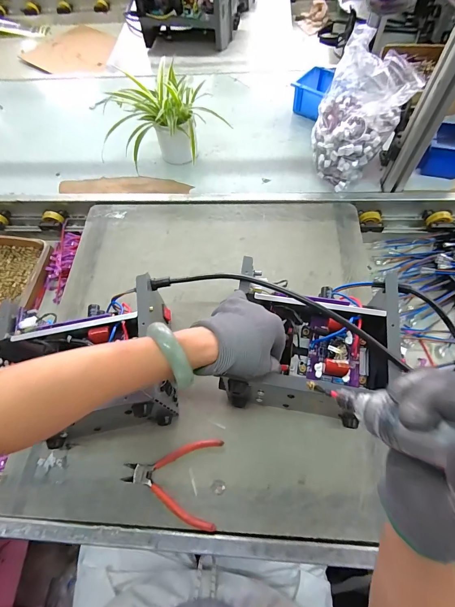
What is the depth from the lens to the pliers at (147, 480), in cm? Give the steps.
Edge pixels: (125, 465), (215, 531)
Real size across the view ~ 16.2 cm
Size in pixels = sqrt((215 - 125)**2 + (531 - 465)**2) = 112 px
Focal length ~ 300 px
Depth = focal length * real size / size in pixels = 300 * 16.2 / 112 = 43.4 cm
